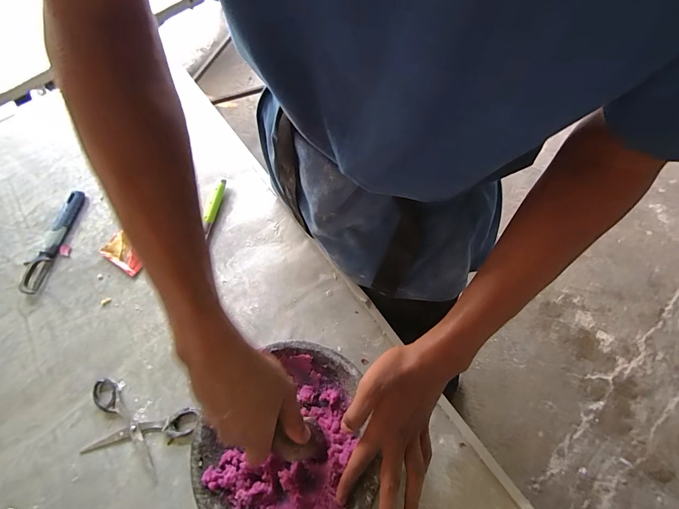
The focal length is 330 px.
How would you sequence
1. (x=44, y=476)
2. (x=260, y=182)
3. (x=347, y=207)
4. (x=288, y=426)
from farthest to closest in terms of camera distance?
(x=260, y=182) → (x=44, y=476) → (x=347, y=207) → (x=288, y=426)

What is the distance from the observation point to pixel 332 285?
1.567 feet

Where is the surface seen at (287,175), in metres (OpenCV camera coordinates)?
(-0.063, -0.095, 0.397)

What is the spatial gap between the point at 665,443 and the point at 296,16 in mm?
1407

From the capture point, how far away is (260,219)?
536 mm

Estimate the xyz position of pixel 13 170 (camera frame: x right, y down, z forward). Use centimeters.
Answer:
(-60.9, -15.8, 61.7)

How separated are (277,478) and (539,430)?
973 millimetres

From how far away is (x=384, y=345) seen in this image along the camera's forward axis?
0.43 meters

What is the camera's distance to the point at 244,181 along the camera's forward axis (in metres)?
0.57

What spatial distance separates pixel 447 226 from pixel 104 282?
0.51 m

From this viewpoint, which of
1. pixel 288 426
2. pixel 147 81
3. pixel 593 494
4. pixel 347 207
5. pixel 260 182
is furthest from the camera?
pixel 593 494

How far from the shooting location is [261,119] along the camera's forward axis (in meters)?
0.41

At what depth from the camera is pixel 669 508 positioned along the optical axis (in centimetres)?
89.9

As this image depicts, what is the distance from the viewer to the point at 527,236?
0.952 ft

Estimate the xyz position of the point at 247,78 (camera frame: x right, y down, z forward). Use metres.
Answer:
(-0.480, -0.918, 1.718)

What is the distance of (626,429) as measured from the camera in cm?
97.3

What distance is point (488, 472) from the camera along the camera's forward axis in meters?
0.37

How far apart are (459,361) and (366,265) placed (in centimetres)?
15.9

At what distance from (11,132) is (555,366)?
1.52 m

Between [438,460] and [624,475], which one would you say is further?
[624,475]

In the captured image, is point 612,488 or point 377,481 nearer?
point 377,481

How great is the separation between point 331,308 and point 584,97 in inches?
13.98

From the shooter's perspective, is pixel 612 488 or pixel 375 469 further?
pixel 612 488
